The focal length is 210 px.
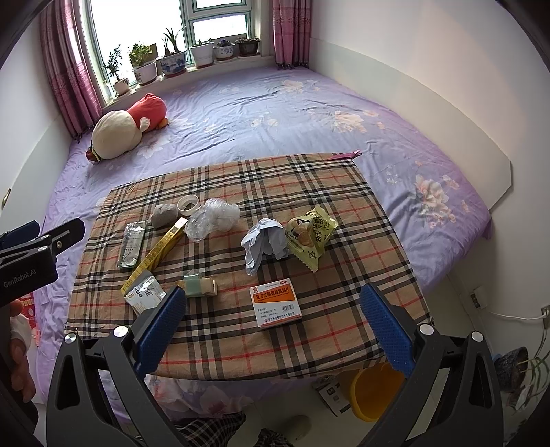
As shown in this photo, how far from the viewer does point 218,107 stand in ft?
3.609

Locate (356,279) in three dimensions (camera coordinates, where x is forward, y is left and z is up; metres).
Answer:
(0.256, -0.107, -0.069)

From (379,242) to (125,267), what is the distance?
394 mm

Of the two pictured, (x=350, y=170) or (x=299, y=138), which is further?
(x=299, y=138)

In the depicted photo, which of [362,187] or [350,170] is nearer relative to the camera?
[362,187]

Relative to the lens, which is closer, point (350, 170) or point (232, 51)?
point (350, 170)

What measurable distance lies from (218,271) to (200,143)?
79.5cm

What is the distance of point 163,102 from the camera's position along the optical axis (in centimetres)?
94.2

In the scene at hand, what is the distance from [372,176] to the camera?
74.5 centimetres

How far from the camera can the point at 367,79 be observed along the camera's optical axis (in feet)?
3.400

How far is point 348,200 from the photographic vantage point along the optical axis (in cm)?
34.2

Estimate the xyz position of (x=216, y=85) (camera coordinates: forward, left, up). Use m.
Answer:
(1.303, 0.443, 1.070)

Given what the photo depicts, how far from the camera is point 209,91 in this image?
124.3cm

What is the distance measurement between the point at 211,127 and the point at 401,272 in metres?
1.034

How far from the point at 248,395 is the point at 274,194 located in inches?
18.04

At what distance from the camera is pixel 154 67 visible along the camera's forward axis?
1.093m

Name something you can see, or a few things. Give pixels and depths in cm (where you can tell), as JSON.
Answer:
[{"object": "orange-and-white medicine box", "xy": [277, 302], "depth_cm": 22.7}, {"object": "clear plastic bag", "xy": [213, 217]}, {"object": "yellow snack wrapper", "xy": [311, 237], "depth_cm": 25.4}, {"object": "plaid cloth", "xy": [309, 179], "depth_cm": 37.8}, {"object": "orange bin", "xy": [373, 390], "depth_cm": 56.2}]

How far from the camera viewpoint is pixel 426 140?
847 mm
